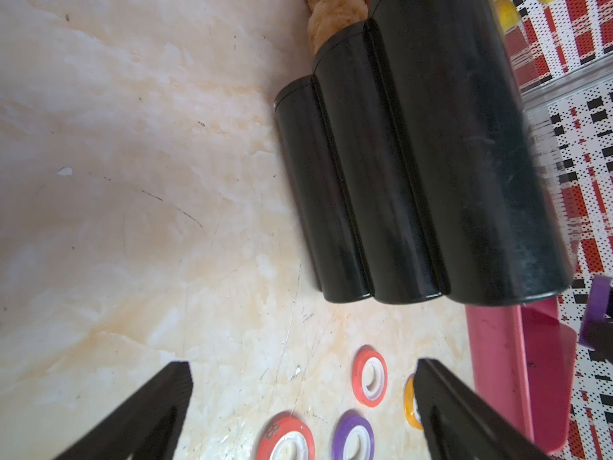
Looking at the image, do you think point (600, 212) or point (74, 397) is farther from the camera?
point (600, 212)

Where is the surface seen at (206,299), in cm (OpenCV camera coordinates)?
(-7.6, 4.9, 19.4)

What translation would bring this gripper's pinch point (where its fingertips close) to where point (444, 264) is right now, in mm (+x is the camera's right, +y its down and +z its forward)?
(90, -29, 71)

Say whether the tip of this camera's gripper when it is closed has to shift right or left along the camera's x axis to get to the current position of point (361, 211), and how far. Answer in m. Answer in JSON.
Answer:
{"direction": "right", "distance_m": 0.045}

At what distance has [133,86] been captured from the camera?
7.34 inches

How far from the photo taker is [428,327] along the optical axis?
0.391 m

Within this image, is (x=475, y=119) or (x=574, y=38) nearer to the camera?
(x=475, y=119)

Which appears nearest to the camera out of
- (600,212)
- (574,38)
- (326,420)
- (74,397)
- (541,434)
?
(74,397)

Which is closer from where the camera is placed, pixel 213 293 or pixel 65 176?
pixel 65 176

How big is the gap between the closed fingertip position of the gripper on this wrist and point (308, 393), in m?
0.169

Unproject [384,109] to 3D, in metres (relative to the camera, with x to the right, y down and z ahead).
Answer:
(0.056, -0.081, 0.186)

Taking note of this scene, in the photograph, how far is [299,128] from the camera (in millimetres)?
235

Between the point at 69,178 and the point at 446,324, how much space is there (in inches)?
19.60

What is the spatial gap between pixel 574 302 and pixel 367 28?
2.442 feet

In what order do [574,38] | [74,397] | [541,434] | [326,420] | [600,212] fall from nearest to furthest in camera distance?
1. [74,397]
2. [541,434]
3. [326,420]
4. [574,38]
5. [600,212]

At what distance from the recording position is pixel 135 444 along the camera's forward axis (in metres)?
0.069

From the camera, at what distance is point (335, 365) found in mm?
264

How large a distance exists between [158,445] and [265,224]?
6.85 inches

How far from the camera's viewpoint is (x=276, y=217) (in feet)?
0.820

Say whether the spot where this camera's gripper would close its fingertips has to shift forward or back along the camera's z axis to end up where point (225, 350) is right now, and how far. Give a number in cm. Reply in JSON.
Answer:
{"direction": "forward", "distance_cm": 10.1}

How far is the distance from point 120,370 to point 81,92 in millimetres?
169

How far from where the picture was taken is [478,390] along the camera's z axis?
17.4cm

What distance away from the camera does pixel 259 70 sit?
0.268 m

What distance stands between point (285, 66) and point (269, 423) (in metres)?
0.334

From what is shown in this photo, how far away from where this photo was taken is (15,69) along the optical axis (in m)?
0.147

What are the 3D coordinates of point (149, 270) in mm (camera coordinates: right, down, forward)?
(-107, 26, 173)

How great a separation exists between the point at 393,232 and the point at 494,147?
74mm
